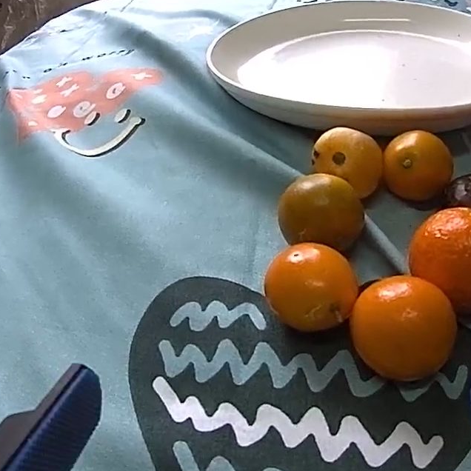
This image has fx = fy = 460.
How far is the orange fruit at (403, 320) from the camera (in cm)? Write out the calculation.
Actual size ≈ 3.7 cm
Edge pixels: (403, 276), (403, 381)
Apparent size = 381 - 276 = 105 px
Depth = focal length * actual size / apparent size = 460 * 3.7 / 105 = 16.2 cm
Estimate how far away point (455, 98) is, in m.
0.301
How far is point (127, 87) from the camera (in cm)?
34.5
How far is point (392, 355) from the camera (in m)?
0.147
